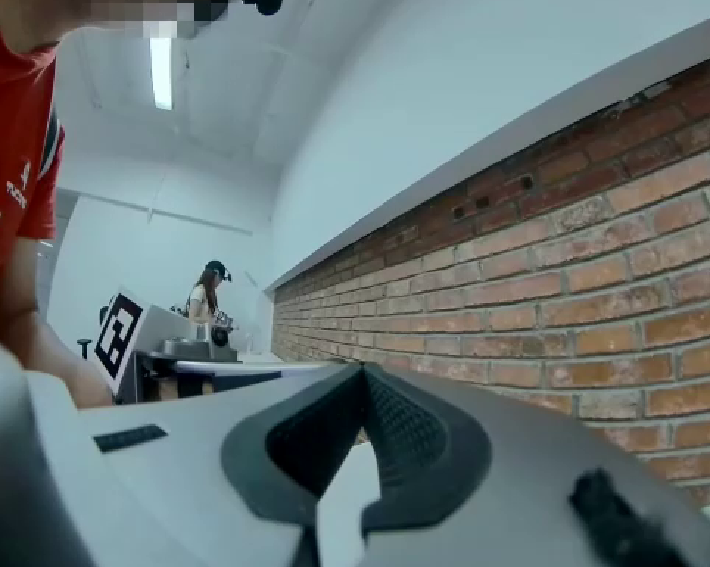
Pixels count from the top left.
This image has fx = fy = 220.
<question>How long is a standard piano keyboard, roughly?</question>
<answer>About 1.2 metres</answer>
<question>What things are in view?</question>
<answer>A dark gripper, a pale table, a brick wall, a black-and-white square marker, a ceiling light, a person in red and another person in a dark cap.</answer>
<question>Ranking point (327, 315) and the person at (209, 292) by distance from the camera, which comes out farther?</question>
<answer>person at (209, 292)</answer>
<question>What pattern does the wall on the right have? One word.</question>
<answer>Brick</answer>
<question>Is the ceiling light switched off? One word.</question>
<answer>No</answer>
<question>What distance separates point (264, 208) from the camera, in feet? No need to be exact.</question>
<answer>9</answer>
